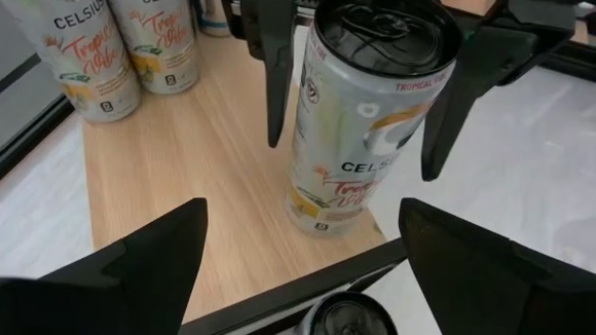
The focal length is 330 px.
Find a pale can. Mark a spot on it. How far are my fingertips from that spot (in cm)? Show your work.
Where the fingertips would meet: at (300, 211), depth ≈ 11.0 cm
Pale can: at (380, 57), depth ≈ 11.5 cm
Ahead = object depth - fingertip depth = 11.5 - 11.0 = 0.5 cm
Right of the fingertips ≈ 2.8 cm
Down from the fingertips ≈ -5.2 cm
Straight-line distance = sqrt(ahead^2 + right^2 + down^2) = sqrt(0.5^2 + 2.8^2 + (-5.2)^2) = 5.9 cm
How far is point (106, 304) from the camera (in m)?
0.05
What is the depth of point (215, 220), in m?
0.24
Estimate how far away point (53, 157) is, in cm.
43.5
